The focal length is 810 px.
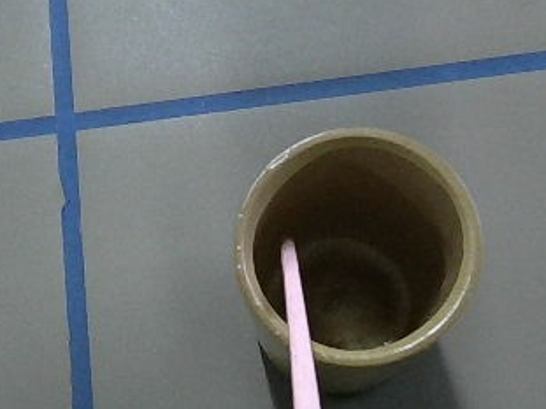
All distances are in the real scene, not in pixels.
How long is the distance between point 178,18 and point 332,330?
0.19 m

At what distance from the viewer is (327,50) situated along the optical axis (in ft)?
1.43

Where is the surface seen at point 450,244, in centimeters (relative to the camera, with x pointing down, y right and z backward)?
(1.5, 6.6, -30.5)

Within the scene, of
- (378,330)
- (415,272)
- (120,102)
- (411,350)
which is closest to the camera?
(411,350)

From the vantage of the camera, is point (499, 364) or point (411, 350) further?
point (499, 364)

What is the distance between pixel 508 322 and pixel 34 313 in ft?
0.77

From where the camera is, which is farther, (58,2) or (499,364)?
(58,2)

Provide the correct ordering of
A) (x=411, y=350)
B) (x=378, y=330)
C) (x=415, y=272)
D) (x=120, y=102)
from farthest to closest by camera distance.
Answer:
(x=120, y=102)
(x=378, y=330)
(x=415, y=272)
(x=411, y=350)

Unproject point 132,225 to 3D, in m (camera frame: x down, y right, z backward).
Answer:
(0.011, -0.072, -0.412)

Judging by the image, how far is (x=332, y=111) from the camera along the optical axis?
42.6 cm

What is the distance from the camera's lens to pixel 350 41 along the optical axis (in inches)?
17.21

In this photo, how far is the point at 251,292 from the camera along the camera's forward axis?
27.8 centimetres

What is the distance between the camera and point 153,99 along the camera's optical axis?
431 millimetres

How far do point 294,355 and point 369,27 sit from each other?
0.801 ft

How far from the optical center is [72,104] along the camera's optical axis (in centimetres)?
43.1

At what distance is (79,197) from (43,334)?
0.237 feet

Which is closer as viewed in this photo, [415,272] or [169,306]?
[415,272]

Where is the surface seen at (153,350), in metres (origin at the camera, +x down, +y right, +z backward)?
(0.072, -0.059, -0.394)

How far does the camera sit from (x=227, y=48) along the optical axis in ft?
1.44

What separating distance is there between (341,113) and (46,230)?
6.43 inches

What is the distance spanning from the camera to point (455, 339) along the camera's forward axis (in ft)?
1.28

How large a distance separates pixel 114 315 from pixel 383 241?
0.14m

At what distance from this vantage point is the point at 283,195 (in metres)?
0.31
